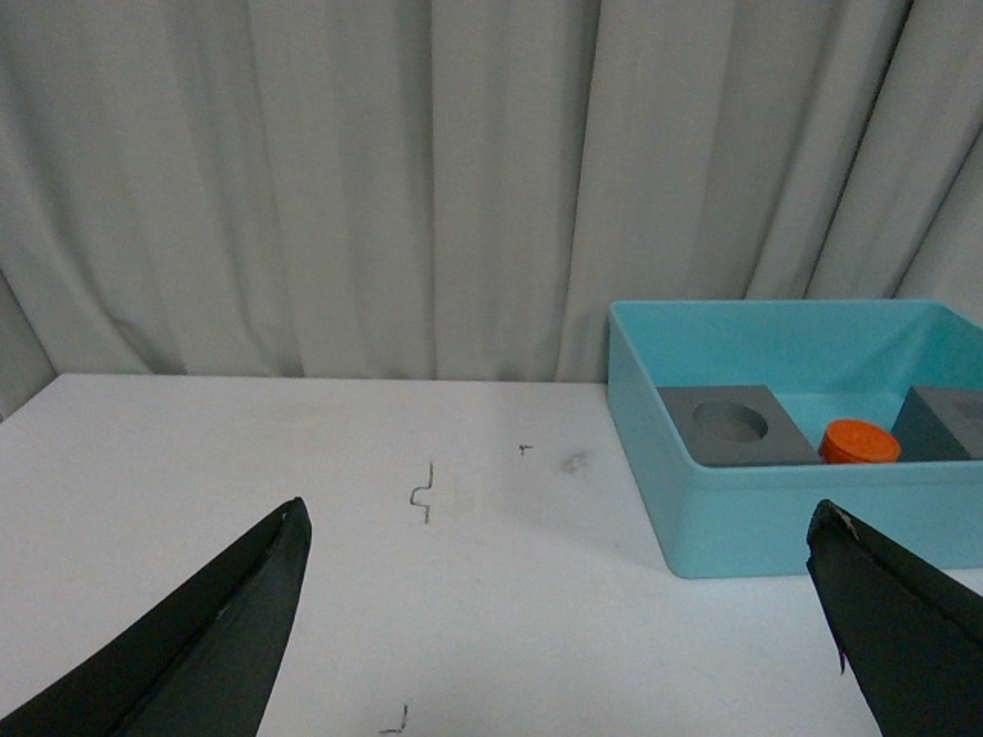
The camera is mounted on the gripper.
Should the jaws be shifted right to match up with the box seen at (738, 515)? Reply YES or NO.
YES

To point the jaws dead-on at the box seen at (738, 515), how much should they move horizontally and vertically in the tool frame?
right: 0.141 m / down: 0.188 m

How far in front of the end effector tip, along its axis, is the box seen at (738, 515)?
0.201 m

